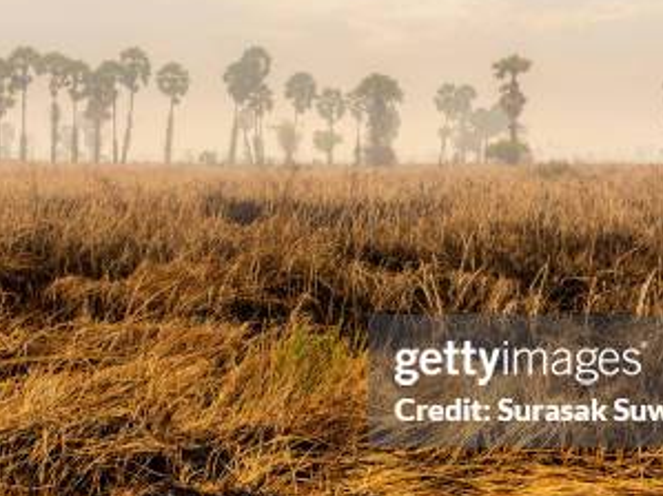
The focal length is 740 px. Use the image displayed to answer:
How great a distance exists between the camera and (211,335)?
147 inches

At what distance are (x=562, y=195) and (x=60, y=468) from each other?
7.89 meters

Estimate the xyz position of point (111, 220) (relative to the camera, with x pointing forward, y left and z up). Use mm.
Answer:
(6532, 1992, 250)

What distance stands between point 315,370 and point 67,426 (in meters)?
1.19

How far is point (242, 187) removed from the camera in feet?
43.5

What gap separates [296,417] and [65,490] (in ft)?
3.03

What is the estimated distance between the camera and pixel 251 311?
174 inches

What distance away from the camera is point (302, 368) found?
11.1ft

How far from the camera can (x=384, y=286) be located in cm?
446

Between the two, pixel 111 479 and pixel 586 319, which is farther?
pixel 586 319

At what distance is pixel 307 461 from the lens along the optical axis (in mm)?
2640

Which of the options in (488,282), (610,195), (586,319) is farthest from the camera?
(610,195)

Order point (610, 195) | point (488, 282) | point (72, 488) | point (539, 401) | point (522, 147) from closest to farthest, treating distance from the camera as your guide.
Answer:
point (72, 488), point (539, 401), point (488, 282), point (610, 195), point (522, 147)

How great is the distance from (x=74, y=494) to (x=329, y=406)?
1085 mm

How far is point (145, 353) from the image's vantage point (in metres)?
3.50

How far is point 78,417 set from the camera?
2.76 m

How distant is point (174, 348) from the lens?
361cm

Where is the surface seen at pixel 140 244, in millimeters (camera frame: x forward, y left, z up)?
(5531, 1461, 25)

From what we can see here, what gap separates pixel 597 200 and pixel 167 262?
534cm

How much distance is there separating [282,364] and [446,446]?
0.89m

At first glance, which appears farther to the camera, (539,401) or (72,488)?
(539,401)

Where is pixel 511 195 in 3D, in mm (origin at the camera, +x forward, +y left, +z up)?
(9649, -2218, 652)
